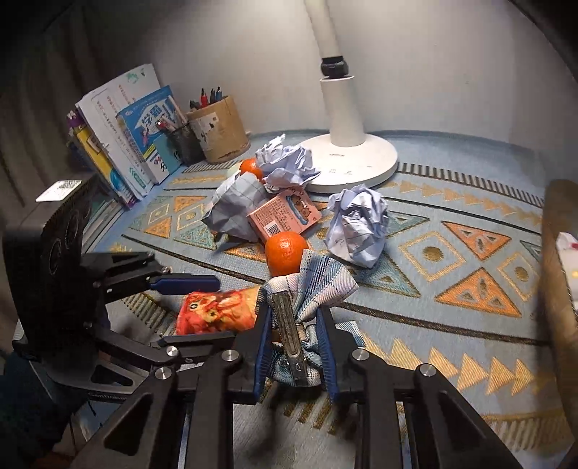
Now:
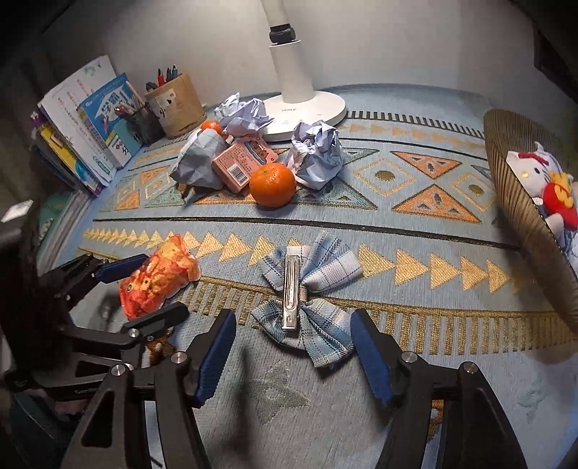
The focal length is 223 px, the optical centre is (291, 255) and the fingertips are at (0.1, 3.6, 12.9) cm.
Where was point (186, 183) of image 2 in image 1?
[218, 230]
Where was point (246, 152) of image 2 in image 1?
[286, 208]
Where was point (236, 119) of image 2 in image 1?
[279, 171]
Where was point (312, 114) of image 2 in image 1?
[361, 165]
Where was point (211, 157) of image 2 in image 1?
[247, 208]
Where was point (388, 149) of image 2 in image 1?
[439, 218]
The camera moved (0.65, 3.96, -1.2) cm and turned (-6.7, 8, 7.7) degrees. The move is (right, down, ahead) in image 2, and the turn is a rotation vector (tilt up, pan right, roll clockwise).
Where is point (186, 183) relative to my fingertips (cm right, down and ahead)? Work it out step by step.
Same point in image 1: (218, 230)
Lens distortion: too large to triangulate
Depth ≈ 20.6 cm
Right of the camera ≈ -11.0 cm
Down from the camera ≈ -7.6 cm
Offset = (right, down, depth) − fingertips = (-11.0, -7.6, 20.6) − (0.1, 3.6, 12.9) = (-11.1, -11.2, 7.7) cm
Between the fingers? no
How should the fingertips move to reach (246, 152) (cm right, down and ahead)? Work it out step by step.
Same point in image 1: (286, 208)
Lens distortion: too large to triangulate
Depth ≈ 19.7 cm
Right of the camera ≈ -4.4 cm
Down from the camera ≈ -10.1 cm
Offset = (right, down, depth) − fingertips = (-4.4, -10.1, 19.7) − (0.1, 3.6, 12.9) = (-4.5, -13.7, 6.8) cm
Between the fingers? no
